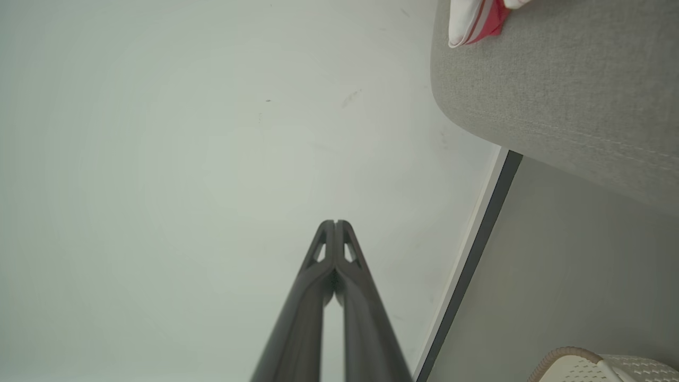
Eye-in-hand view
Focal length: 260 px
Comparing how far the spot at (232,313) and the spot at (141,172) are from the camera, the nearer is the spot at (141,172).
The depth of the spot at (275,23) is 0.464 m.
Looking through the camera, the spot at (415,282) is about 0.777 m away.
The spot at (464,218) sits 0.687 m from the camera.
The spot at (149,169) has a depth from the camera of 0.568 m.
